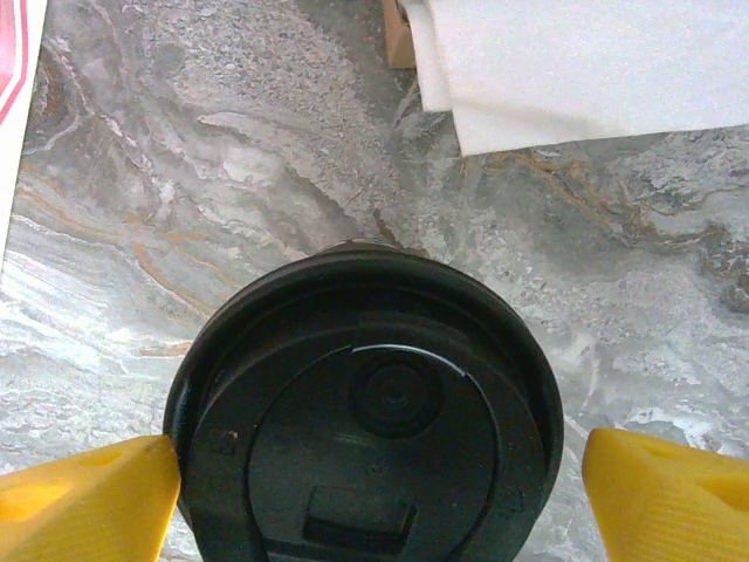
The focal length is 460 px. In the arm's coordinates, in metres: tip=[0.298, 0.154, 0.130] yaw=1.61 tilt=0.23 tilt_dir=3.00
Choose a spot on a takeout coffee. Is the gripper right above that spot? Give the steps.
Takeout coffee: at (369, 433)
Spot straight below the gripper: (381, 454)
Offset right in the image ~ -0.003 m
Offset up in the image ~ 0.009 m
Image right, in the arm's axes = (cos(yaw), sin(yaw)) = (cos(1.61), sin(1.61)) = (-0.039, 0.999)
Image up, in the arm's axes = (-sin(yaw), cos(yaw)) = (-0.999, -0.039)
Move = offset right * image right + offset up * image up = -0.003 * (-0.039, 0.999) + 0.009 * (-0.999, -0.039) = (-0.009, -0.003) m
Goal = tip + move = (0.298, 0.154) + (-0.009, -0.003) = (0.289, 0.151) m
Length of the move = sqrt((-0.009)**2 + (-0.003)**2) = 0.009 m
Lined up (within 0.02 m)? 0.009 < 0.02, so yes
